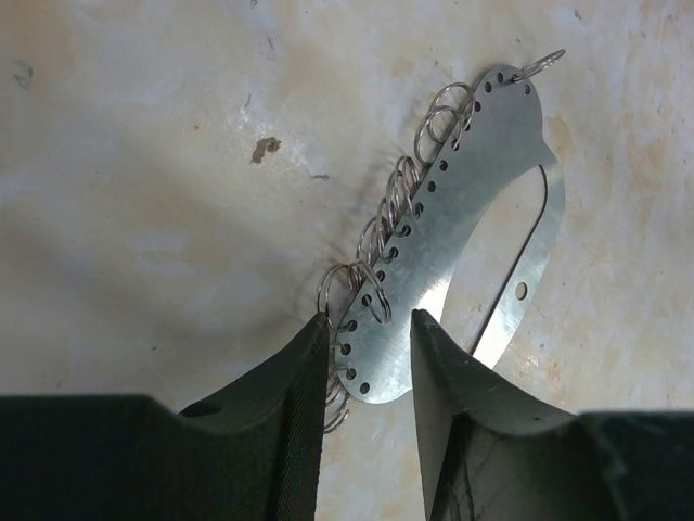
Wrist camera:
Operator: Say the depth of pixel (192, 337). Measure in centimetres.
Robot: 14.4
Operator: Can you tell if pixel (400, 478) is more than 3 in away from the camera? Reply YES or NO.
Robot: YES
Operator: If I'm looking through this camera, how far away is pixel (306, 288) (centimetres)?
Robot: 16.0
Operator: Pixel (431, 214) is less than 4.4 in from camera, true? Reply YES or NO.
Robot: NO
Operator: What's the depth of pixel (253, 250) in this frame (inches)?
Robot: 5.9
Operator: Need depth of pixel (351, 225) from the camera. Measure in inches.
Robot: 6.6
